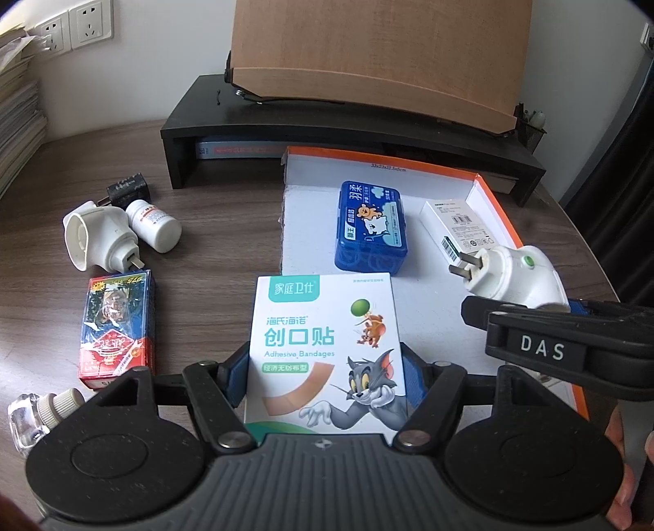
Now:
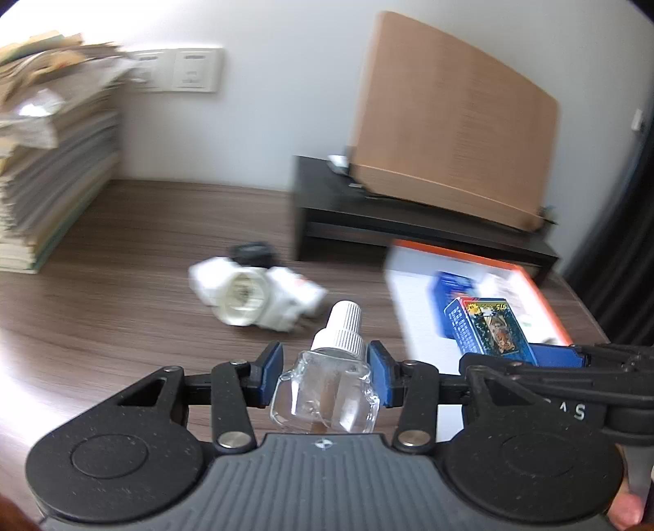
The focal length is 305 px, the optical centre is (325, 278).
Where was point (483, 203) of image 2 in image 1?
[424, 96]
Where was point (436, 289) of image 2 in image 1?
[341, 205]
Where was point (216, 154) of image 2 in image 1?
[127, 94]
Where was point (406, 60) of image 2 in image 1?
out of view
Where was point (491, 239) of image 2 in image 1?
[433, 138]
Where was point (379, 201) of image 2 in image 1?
[271, 106]
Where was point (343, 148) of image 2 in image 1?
hidden
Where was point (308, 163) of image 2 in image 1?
[204, 81]
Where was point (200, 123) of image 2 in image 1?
[107, 69]
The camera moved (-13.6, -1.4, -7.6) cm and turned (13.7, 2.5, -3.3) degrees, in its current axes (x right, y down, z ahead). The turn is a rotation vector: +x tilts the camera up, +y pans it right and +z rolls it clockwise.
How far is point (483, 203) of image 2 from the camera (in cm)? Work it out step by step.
Match in image 1: (424, 96)
Lens distortion: too large to triangulate
Estimated depth ~ 42.7 cm
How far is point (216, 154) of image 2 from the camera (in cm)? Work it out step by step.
Match in image 1: (127, 94)
Lens distortion: too large to triangulate
Estimated depth ~ 48.1 cm
